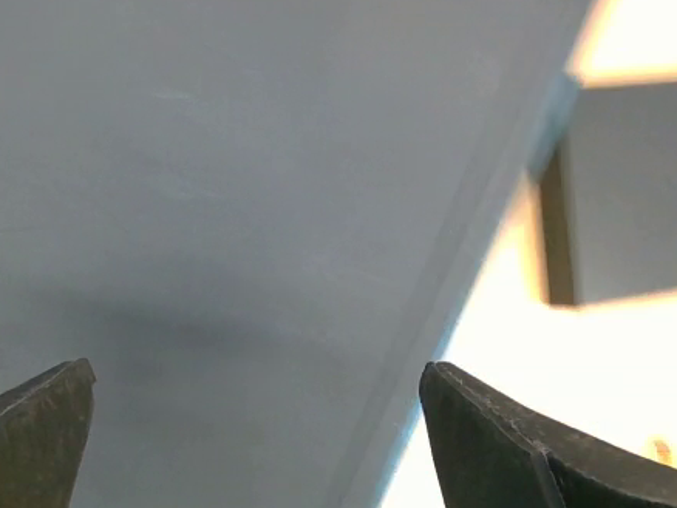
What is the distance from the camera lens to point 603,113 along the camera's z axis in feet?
0.879

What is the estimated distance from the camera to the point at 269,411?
8.25 inches

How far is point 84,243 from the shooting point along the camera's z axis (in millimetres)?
195

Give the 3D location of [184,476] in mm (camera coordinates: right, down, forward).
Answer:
(-53, 77, 201)

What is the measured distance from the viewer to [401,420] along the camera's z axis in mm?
223

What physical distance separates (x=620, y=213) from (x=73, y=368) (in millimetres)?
230

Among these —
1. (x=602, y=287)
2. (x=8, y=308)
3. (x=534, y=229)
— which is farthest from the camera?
(x=534, y=229)

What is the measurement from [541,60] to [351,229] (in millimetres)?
99

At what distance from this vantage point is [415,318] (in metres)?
0.225

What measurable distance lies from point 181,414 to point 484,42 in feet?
0.575

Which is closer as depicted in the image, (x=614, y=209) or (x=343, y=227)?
(x=343, y=227)

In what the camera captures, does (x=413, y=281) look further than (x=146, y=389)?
Yes

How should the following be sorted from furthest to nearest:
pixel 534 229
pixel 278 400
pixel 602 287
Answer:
pixel 534 229, pixel 602 287, pixel 278 400

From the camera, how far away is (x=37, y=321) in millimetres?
190

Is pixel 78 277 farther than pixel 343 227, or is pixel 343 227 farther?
pixel 343 227

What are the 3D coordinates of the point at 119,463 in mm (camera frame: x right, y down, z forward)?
(-74, 71, 195)

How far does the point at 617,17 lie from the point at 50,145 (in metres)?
0.257

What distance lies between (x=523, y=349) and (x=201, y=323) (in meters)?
0.155

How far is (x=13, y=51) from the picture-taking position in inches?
7.54

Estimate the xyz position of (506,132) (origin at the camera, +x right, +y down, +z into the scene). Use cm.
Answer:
(6.2, -4.5, 23.8)

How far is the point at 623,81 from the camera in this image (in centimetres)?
27.1

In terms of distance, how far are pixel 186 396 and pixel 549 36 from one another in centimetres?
19.1

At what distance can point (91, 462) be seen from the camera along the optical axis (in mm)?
192
